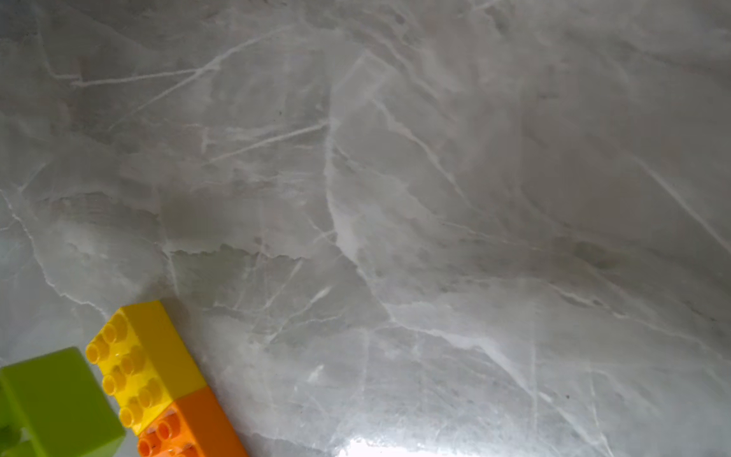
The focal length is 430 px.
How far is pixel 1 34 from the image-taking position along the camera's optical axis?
0.281m

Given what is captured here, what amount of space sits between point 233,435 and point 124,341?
0.063 metres

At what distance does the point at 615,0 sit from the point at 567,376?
113mm

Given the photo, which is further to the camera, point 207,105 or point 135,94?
point 135,94

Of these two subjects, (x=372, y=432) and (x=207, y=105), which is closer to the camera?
(x=372, y=432)

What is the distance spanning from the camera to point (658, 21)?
122mm

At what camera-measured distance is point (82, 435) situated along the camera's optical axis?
13.1 cm

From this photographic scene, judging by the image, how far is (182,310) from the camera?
0.222 metres

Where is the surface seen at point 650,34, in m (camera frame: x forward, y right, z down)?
(0.123, 0.087, -0.055)

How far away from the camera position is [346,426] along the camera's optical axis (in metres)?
0.178

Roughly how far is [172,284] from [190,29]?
10.9 cm

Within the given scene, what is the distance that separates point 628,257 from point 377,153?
0.096m

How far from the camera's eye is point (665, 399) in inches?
4.72

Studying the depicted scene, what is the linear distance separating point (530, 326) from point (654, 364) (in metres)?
0.040

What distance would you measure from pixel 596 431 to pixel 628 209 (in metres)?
0.070

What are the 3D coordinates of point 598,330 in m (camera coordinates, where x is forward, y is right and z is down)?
(0.130, 0.078, 0.032)

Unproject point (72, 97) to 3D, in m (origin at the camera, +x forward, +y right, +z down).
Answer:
(0.254, -0.146, -0.060)

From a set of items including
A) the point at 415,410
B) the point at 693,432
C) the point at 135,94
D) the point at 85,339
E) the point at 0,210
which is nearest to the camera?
the point at 693,432

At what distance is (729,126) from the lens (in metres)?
0.113

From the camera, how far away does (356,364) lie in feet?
0.576

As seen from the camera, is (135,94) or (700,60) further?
(135,94)

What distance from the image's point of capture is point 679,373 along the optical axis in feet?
0.387

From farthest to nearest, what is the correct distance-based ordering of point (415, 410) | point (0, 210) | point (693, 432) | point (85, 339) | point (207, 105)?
point (0, 210) > point (85, 339) > point (207, 105) > point (415, 410) > point (693, 432)
